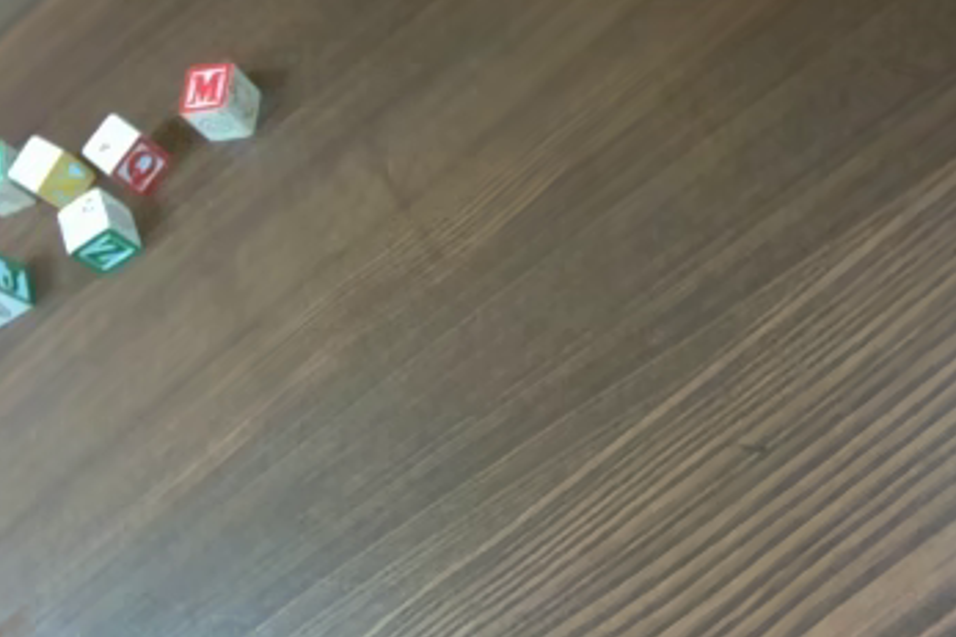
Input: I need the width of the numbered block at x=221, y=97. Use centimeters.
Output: 4.4 centimetres.
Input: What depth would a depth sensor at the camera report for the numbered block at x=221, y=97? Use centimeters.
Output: 49.5 centimetres.
